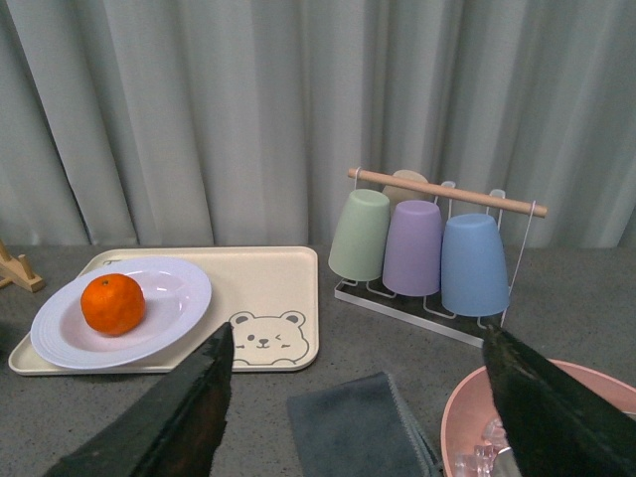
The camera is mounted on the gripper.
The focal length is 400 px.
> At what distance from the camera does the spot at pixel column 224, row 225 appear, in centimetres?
72.1 cm
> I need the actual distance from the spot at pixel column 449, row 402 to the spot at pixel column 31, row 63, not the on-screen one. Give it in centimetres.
67.7 cm
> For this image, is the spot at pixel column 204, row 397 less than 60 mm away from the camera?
No
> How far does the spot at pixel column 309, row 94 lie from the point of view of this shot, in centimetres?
63.1 cm
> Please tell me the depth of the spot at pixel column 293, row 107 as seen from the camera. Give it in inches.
24.3 in
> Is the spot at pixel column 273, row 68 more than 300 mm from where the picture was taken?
Yes
